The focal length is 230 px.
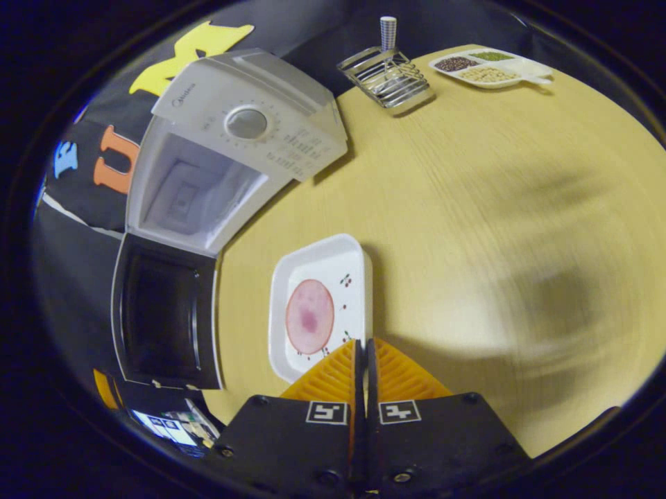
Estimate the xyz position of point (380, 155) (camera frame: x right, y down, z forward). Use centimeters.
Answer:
(5.1, -12.1, 22.8)

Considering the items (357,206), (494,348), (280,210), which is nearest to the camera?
(494,348)

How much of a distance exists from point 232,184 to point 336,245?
30.6 cm

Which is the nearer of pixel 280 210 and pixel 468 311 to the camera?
pixel 468 311

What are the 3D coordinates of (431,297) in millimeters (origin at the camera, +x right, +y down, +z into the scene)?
(71, 40, 147)

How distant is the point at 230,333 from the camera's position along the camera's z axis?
366 millimetres

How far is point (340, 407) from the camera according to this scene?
0.202 feet

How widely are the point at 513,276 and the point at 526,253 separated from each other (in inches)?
0.81

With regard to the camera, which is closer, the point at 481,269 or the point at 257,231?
the point at 481,269

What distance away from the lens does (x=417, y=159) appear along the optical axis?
0.628ft

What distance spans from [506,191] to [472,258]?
6.7 centimetres

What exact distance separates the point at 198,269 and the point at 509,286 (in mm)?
538

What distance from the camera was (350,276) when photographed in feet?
0.625

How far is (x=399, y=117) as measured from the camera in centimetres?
22.5

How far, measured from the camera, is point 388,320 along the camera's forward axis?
166mm

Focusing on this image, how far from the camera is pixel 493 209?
0.131 m

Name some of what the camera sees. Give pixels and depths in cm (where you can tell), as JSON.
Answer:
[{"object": "table", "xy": [501, 208], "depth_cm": 12.7}, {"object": "ham slice", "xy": [309, 316], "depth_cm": 21.2}, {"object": "open microwave", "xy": [244, 145], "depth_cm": 21.0}, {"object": "white plate", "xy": [355, 256]}, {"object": "wire rack", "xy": [386, 75]}]

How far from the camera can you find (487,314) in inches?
4.55
